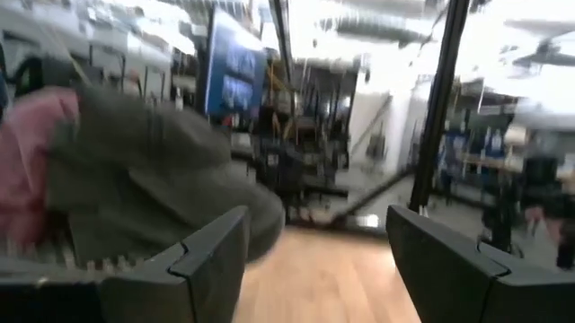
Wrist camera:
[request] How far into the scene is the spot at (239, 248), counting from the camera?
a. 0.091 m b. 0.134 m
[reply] a. 0.091 m
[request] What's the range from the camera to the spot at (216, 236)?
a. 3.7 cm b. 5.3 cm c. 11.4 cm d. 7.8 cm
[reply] d. 7.8 cm
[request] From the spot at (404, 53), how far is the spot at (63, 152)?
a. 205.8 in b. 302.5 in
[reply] a. 205.8 in
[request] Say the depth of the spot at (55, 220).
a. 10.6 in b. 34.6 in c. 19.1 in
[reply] a. 10.6 in
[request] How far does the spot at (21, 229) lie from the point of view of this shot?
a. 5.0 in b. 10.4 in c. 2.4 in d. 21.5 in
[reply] b. 10.4 in
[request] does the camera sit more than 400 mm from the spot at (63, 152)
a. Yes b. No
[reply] b. No
